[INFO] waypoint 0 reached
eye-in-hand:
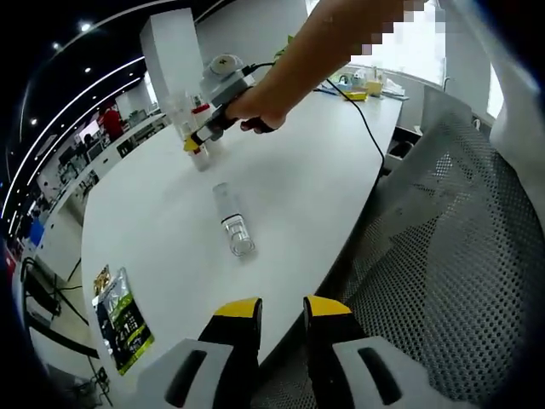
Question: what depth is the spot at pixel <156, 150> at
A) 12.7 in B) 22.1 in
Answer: B

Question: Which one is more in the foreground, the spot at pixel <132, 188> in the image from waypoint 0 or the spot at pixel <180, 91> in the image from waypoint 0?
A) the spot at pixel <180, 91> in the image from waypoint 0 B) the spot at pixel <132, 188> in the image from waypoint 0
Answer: A

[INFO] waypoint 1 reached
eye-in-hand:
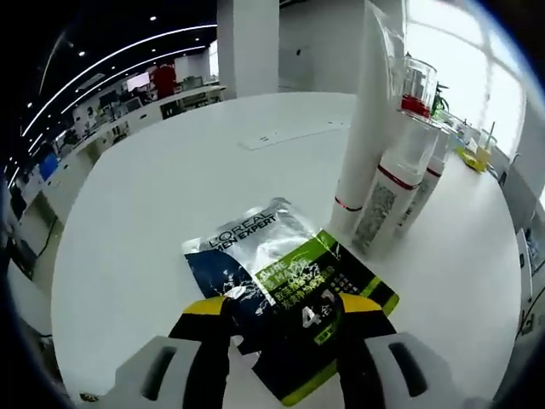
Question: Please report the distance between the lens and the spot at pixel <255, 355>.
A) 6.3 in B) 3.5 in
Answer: B

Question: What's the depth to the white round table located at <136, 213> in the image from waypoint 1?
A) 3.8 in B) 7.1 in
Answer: B

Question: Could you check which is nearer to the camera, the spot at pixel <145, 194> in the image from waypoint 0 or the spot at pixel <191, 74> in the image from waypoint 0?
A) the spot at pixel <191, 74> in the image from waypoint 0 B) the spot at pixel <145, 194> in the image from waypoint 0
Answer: B

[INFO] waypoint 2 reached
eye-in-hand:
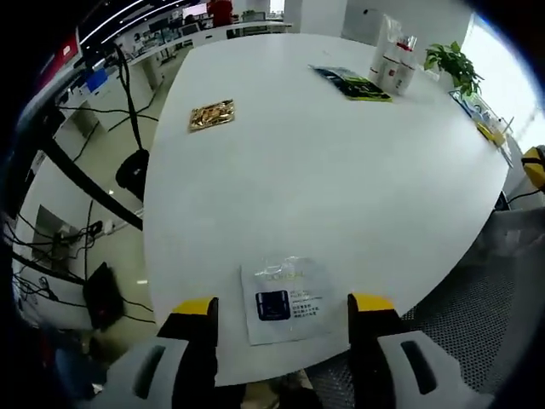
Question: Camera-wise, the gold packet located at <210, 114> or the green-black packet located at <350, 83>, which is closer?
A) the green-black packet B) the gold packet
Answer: B

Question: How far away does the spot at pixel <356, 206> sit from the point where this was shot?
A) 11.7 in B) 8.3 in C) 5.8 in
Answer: C

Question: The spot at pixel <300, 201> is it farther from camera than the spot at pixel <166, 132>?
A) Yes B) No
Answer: B

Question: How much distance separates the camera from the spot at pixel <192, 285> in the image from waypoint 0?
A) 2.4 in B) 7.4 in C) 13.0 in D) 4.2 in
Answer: B

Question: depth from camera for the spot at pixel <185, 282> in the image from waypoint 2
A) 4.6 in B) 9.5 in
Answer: A

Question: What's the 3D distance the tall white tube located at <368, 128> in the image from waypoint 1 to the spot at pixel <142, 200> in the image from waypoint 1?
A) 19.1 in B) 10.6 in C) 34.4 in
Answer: B

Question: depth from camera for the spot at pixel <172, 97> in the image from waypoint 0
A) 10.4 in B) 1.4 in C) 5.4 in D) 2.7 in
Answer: A

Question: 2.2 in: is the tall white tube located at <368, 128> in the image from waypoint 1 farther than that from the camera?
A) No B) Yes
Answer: B

